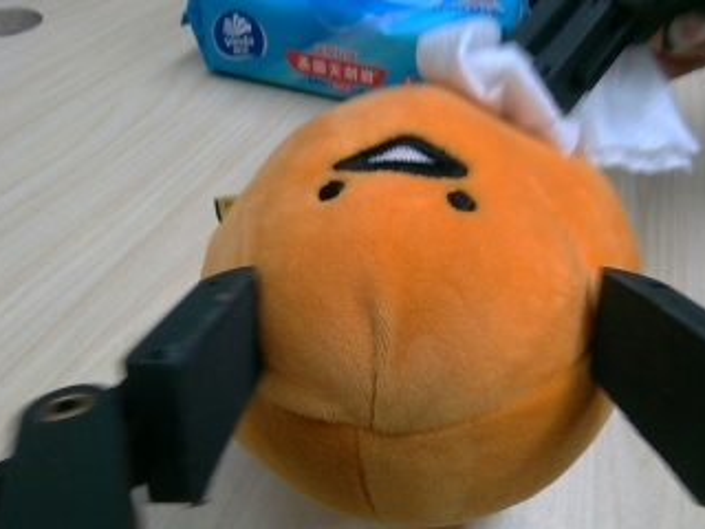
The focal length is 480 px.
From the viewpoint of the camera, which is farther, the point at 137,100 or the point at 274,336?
the point at 137,100

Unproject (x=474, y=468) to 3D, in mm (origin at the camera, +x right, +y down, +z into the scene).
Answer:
(23, 38, 88)

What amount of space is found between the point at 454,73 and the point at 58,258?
0.180 meters

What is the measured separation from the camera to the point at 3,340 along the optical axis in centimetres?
18.4

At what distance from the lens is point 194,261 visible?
21.2 centimetres

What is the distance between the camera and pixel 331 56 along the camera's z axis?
27.4cm

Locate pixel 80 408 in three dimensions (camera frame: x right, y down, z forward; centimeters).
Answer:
(-3.5, 1.8, 6.3)

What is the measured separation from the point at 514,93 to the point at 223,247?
8.8 centimetres

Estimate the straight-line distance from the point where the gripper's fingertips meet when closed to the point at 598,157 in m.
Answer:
0.083

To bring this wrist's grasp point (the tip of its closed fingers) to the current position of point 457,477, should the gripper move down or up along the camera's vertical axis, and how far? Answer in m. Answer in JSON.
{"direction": "down", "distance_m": 0.033}

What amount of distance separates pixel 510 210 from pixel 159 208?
7.50 inches

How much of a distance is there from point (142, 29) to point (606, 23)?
1.091ft

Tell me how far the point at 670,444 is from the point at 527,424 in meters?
0.021

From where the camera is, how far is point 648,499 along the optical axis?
0.495ft

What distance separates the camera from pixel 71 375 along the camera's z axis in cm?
17.5

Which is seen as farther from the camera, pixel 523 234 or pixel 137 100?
pixel 137 100

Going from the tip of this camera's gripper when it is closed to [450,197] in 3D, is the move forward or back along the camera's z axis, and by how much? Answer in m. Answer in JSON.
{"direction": "back", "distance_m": 0.022}

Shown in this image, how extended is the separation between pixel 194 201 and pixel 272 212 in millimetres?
155

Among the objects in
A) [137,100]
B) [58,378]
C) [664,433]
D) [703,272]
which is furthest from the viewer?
[137,100]

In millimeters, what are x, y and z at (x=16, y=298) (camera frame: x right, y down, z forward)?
(-133, 14, 197)

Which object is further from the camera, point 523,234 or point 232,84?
point 232,84

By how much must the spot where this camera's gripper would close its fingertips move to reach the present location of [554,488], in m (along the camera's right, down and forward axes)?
(0.049, 0.067, 0.041)

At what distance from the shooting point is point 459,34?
0.131m

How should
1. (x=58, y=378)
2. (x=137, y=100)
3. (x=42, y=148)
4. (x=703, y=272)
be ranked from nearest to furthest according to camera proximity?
(x=58, y=378)
(x=703, y=272)
(x=42, y=148)
(x=137, y=100)

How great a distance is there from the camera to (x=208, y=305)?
7.6cm

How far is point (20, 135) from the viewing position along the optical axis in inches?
10.48

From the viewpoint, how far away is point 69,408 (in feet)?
0.208
